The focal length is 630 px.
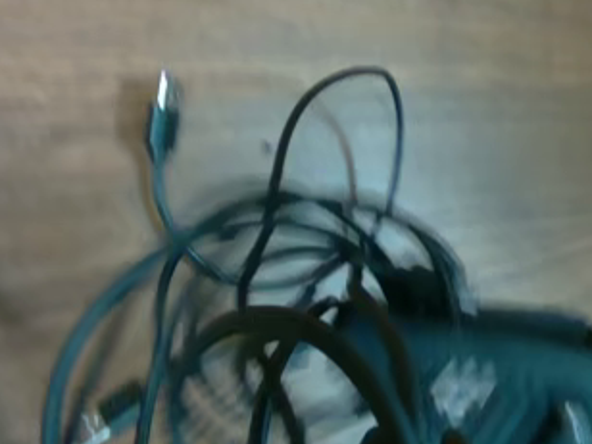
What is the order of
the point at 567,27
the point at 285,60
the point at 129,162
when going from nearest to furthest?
the point at 129,162 < the point at 285,60 < the point at 567,27

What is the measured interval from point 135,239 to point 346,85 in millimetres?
131

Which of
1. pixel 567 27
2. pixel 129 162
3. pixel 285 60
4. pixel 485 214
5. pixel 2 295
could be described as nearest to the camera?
pixel 2 295

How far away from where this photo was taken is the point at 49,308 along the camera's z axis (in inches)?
9.99

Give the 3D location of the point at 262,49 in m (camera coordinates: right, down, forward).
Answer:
(-0.014, -0.080, 0.298)

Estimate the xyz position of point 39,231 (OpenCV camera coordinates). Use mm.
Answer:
(-92, 4, 252)

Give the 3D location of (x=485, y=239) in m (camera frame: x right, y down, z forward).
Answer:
(0.120, 0.011, 0.381)

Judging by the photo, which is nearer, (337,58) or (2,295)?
(2,295)

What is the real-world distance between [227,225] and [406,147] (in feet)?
0.376

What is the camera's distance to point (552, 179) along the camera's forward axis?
41.8cm

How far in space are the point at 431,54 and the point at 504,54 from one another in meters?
0.066

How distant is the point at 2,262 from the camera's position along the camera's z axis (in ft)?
0.806

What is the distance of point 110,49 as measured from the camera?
0.264 meters

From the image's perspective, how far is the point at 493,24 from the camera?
0.382 meters

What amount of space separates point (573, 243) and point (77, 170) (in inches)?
13.19

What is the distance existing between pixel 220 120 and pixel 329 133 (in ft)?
0.192

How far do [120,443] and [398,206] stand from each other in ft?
0.582

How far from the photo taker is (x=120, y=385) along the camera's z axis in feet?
0.875

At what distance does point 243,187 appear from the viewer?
0.965 feet

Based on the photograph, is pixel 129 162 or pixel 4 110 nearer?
pixel 4 110

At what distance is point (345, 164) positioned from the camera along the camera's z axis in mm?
324

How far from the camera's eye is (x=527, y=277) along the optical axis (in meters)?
0.404
